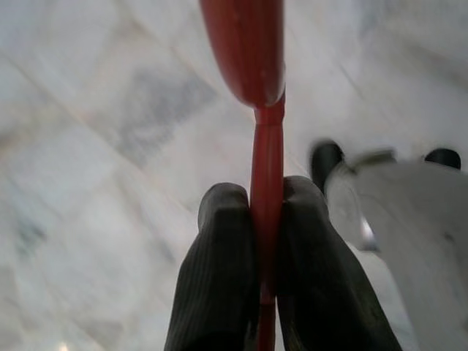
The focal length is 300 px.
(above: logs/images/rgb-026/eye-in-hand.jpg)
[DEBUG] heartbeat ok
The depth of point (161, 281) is 69.7 cm.
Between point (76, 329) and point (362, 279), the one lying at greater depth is point (76, 329).
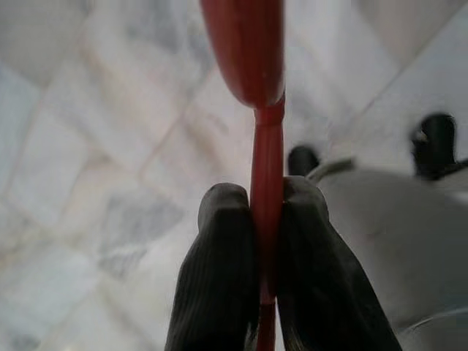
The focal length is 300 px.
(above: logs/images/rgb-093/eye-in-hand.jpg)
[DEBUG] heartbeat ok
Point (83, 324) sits 80.7 cm from the camera.
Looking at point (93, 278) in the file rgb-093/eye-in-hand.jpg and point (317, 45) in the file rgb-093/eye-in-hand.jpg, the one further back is point (93, 278) in the file rgb-093/eye-in-hand.jpg.
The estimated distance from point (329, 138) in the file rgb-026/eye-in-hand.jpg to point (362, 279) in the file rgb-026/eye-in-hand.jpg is 57.3 cm.
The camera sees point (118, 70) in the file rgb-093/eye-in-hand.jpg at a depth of 61.8 cm.
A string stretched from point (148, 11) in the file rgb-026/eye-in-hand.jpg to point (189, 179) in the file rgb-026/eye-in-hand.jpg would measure 36.0 cm.
